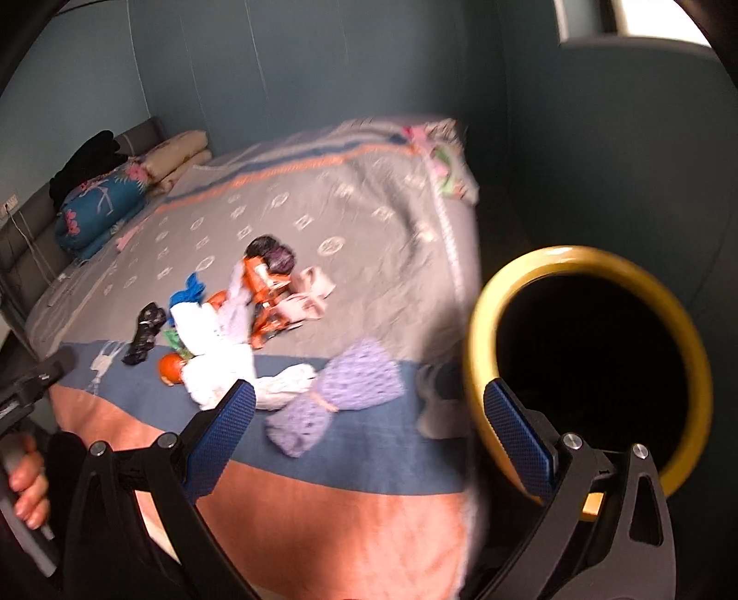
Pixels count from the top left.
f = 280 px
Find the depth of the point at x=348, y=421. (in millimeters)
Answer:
241 mm.
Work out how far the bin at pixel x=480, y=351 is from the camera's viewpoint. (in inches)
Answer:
7.8 in.
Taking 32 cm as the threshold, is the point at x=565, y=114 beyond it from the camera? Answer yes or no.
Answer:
Yes.
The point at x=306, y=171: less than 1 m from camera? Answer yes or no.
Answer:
Yes.
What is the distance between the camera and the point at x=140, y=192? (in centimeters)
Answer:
117.2 cm.
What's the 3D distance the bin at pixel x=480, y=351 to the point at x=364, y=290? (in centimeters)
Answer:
19.6 cm.
